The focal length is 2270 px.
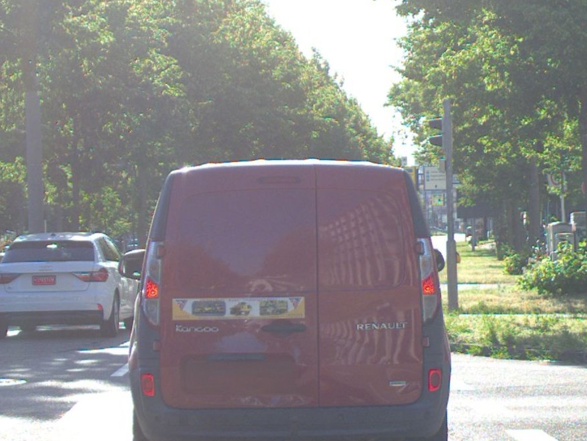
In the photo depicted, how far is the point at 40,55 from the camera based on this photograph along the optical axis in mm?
42640

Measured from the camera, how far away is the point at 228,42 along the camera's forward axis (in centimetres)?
6030

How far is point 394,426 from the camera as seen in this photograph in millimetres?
11626

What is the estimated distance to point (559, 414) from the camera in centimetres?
1684

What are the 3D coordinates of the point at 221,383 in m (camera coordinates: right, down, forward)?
(-0.37, 0.83, 11.70)

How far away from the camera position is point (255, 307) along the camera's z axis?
11663 millimetres

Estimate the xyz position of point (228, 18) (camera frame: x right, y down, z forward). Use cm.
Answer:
(-170, -529, 6004)

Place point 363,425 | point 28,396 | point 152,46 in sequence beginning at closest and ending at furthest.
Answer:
point 363,425, point 28,396, point 152,46

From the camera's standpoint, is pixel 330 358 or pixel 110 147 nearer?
pixel 330 358

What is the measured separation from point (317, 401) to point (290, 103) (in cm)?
6820

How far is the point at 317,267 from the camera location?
1167 centimetres

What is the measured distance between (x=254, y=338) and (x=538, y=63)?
103 feet

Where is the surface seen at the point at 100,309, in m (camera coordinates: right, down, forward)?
(-2.49, 1.15, 29.45)

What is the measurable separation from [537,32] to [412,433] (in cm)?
2895

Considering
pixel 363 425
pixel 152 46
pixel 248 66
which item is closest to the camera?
pixel 363 425

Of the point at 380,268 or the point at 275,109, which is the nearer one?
the point at 380,268

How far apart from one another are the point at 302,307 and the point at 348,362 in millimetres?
366

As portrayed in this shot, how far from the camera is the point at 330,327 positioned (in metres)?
11.7

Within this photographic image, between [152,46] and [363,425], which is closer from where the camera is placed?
[363,425]

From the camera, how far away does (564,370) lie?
22.4m

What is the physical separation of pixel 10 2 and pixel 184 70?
19.8m

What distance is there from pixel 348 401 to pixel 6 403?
24.1 ft

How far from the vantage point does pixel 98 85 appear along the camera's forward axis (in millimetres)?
42909
